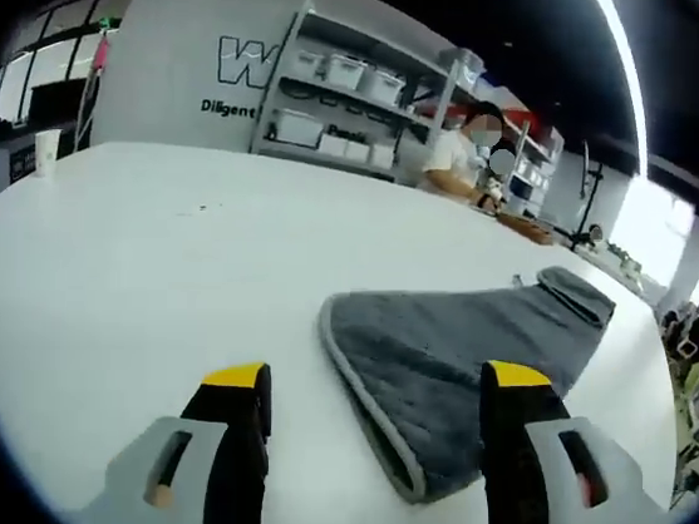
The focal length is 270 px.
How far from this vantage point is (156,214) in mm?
258

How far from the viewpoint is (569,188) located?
3940 mm

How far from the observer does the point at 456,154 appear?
4.300ft

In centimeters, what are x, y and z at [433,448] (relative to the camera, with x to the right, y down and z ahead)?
(4.0, 9.7, 10.7)

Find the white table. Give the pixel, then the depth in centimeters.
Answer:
(154, 237), 21.8 centimeters

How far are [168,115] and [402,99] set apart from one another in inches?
97.02

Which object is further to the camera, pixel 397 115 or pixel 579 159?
pixel 579 159

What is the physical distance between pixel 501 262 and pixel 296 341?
18.52 inches

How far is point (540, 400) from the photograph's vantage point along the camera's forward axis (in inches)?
2.80

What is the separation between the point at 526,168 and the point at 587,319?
3.771 metres

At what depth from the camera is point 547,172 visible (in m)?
3.753

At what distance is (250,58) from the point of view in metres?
1.773

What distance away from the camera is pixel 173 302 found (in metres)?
0.159

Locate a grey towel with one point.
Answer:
(468,337)

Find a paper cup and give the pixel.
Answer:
(48,151)

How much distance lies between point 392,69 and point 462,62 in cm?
78.0

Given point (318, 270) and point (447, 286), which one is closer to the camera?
point (318, 270)

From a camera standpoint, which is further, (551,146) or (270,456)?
(551,146)

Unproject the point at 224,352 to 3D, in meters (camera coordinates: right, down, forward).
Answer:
(-0.076, 0.055, 0.141)

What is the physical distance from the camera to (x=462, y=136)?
1.336 metres
